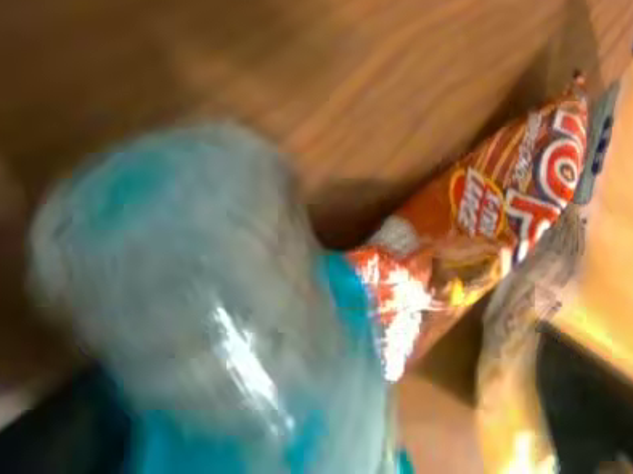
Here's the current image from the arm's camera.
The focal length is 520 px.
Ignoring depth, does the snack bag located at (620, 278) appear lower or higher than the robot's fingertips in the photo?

higher

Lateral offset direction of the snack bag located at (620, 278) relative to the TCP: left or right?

right

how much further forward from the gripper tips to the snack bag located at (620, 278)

0.115 metres

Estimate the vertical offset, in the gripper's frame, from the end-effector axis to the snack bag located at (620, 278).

0.059 metres down

